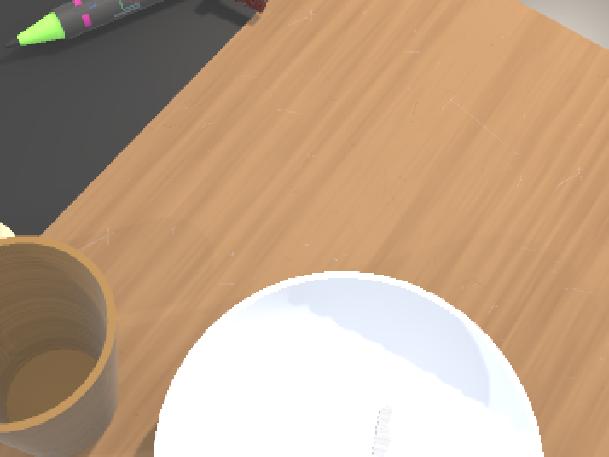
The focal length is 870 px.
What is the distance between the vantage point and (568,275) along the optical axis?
1.475 ft

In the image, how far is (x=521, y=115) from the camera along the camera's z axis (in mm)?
491

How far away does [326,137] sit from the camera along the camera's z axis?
47.7 cm

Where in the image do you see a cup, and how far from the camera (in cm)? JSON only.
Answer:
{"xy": [17, 345], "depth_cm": 39.4}

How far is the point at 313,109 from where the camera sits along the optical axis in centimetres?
48.4

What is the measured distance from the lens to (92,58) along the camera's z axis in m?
0.493

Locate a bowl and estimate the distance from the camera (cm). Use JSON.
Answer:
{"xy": [313, 427], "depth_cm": 40.4}
